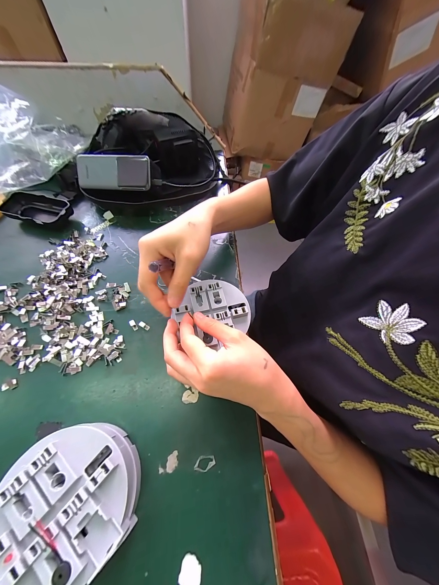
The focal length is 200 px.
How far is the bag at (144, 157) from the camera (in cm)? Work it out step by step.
Edges: (76, 162), (219, 163)
Actual span ≈ 26.9 cm
Apparent span = √((219 − 76)² + (163 − 162)²) = 143 px
Depth = focal length × actual span / apparent span = 200 × 26.9 / 143 = 37.6 cm
